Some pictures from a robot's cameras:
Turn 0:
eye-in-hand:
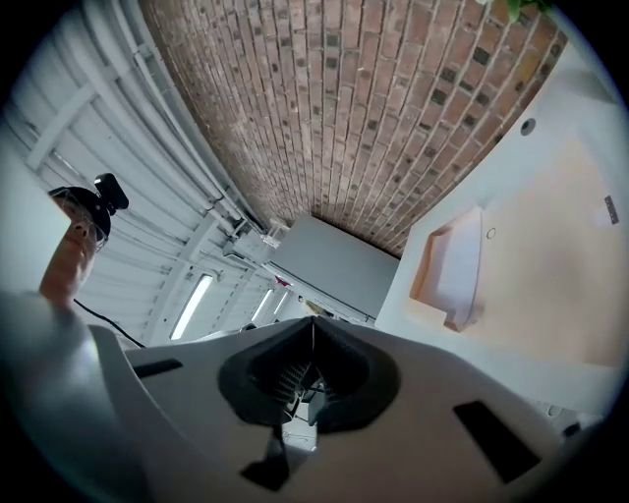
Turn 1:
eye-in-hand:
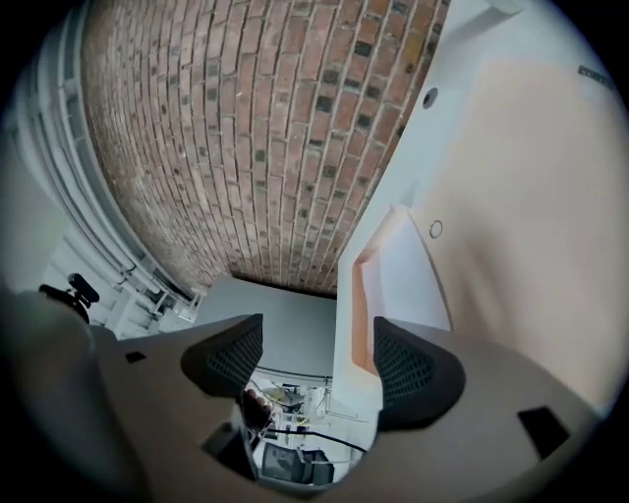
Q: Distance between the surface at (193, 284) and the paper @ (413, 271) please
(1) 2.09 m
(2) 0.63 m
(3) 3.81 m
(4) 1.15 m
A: (1) 2.09 m
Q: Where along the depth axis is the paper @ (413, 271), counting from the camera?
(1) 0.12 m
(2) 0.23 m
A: (2) 0.23 m
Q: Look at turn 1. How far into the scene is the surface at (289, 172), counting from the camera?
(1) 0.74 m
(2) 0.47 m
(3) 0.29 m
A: (2) 0.47 m
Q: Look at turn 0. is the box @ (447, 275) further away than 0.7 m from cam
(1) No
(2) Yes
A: (1) No
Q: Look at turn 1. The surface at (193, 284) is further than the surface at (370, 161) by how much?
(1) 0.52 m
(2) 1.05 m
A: (2) 1.05 m
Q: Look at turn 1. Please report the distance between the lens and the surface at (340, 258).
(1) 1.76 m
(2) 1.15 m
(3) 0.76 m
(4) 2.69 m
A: (3) 0.76 m
